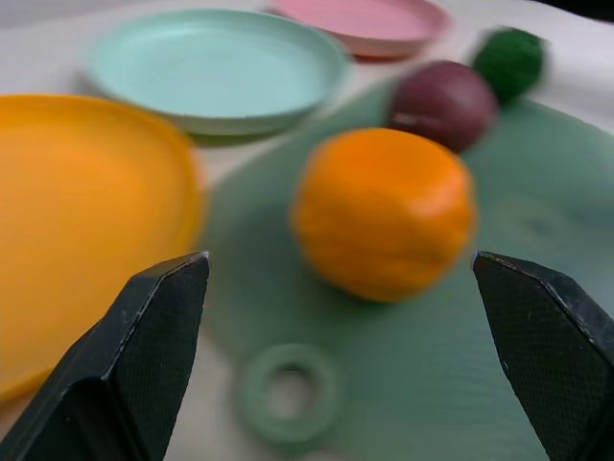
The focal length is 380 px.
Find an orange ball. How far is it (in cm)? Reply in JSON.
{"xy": [385, 211], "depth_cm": 13.4}
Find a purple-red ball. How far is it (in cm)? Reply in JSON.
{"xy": [445, 104], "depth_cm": 20.4}
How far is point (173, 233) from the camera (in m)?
0.178
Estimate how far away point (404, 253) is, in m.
0.139
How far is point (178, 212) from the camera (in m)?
0.188
